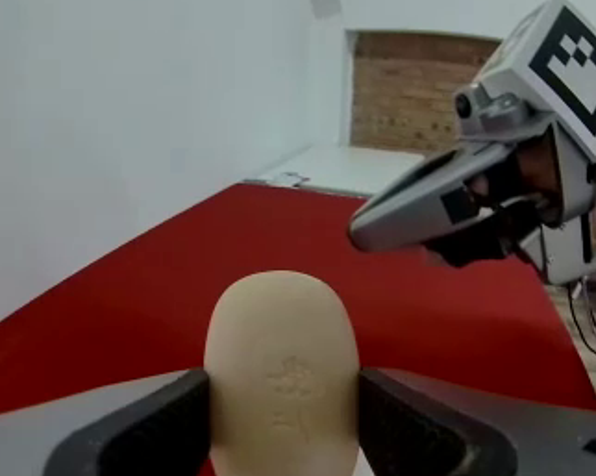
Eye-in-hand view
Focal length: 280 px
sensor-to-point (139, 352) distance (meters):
0.291
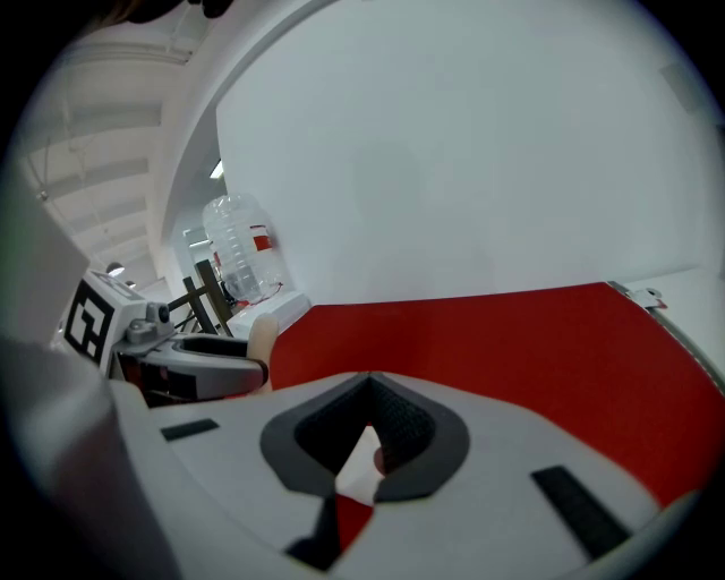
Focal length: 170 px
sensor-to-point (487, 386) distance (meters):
0.229
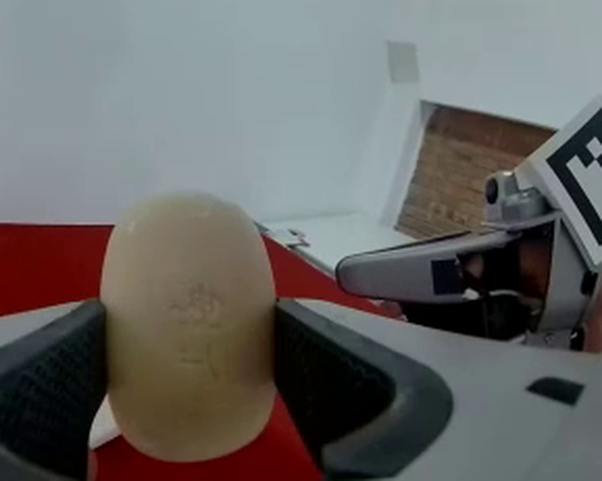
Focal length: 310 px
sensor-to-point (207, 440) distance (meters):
0.094
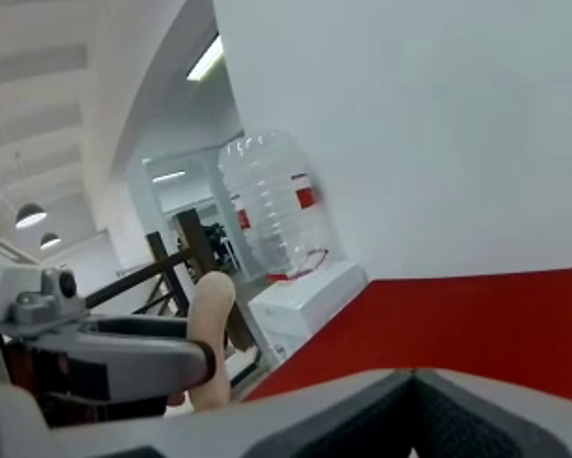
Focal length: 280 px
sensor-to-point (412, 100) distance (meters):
0.616
